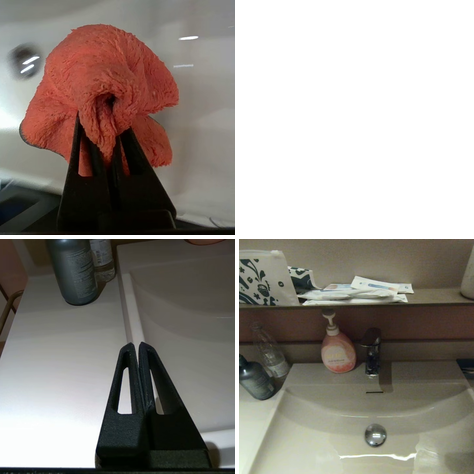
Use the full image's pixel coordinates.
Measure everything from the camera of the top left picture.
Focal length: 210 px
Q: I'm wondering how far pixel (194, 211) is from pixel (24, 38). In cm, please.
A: 40.4 cm
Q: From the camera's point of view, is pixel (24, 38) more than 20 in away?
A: nope
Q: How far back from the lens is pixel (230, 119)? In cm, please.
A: 28.5 cm
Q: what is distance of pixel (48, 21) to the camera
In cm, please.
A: 33.1 cm
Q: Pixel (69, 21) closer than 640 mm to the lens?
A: yep
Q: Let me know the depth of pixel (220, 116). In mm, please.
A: 288 mm
